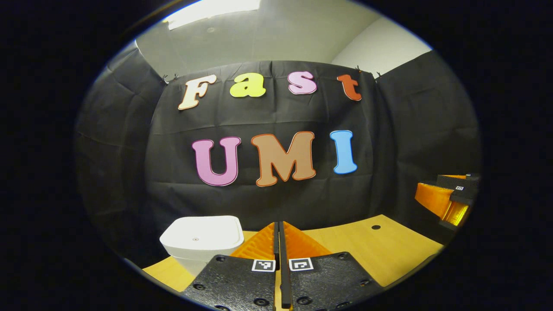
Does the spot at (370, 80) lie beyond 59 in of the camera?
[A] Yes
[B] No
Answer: [B]
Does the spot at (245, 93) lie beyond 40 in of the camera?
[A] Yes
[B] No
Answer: [B]
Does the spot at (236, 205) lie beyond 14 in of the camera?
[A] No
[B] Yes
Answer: [B]
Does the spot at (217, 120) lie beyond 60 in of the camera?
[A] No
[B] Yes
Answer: [A]
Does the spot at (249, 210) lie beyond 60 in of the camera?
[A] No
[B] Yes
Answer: [A]
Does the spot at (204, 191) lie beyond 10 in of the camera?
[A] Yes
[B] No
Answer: [A]
